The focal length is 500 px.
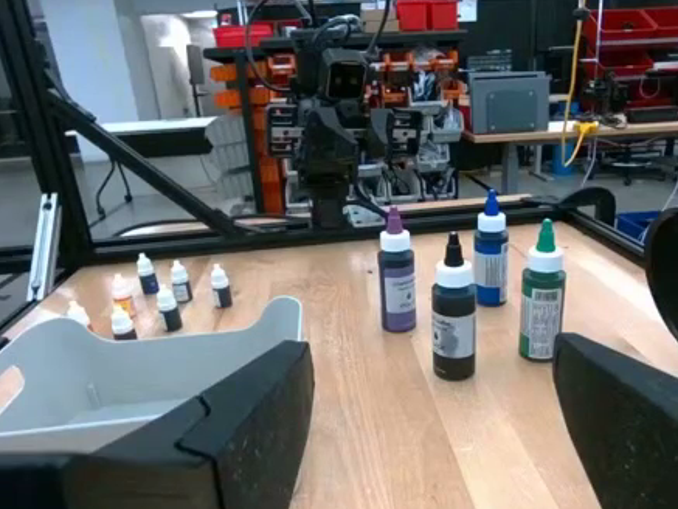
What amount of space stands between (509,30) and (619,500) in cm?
391.1

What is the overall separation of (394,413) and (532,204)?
0.543 m

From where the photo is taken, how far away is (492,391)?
379 mm

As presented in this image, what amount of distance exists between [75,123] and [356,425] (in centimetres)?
56.0

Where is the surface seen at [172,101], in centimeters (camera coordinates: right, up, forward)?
(-139.4, 129.4, 443.6)

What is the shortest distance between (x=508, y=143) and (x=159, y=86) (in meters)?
3.266

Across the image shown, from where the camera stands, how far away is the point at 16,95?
2.171ft

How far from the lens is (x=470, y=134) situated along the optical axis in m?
2.296

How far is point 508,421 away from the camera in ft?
1.130

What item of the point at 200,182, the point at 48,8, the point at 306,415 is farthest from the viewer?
the point at 48,8

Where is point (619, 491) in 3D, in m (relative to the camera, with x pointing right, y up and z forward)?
(0.046, -0.039, 0.076)

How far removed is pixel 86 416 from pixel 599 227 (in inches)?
25.40

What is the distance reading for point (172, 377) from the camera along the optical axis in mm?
419

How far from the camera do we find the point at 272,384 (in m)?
0.078

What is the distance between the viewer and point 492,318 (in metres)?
0.490

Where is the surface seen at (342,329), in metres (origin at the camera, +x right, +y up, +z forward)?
(0.004, -0.075, 0.501)

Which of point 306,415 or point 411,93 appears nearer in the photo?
point 306,415

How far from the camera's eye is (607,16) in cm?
333.1

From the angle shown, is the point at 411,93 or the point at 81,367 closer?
the point at 81,367

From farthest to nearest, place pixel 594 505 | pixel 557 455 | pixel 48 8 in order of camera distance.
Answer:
pixel 48 8
pixel 557 455
pixel 594 505

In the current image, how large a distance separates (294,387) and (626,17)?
4146 mm

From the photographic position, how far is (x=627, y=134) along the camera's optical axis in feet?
7.768

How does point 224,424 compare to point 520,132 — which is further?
point 520,132
